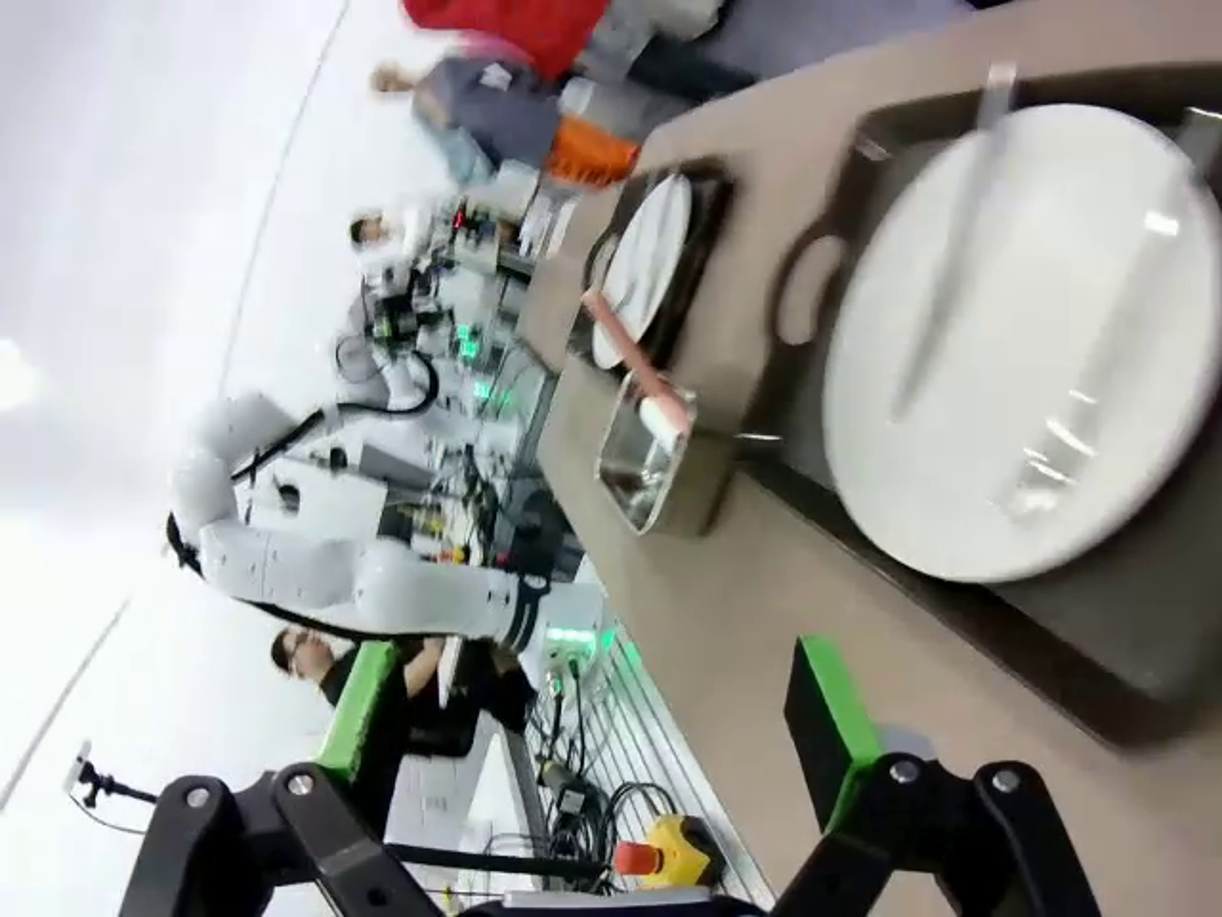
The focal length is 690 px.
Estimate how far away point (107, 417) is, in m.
3.775
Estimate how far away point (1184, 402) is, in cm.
19.9
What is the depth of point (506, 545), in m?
2.290
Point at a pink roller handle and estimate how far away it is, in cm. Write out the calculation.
Pixel: (596, 304)
Edges: (587, 293), (689, 432)
Size in the image = √((689 − 587)² + (432 − 293)²) = 172 px
True size ≈ 14.1 cm
Depth = focal length × true size / size in the image = 690 × 14.1 / 172 = 56.6 cm
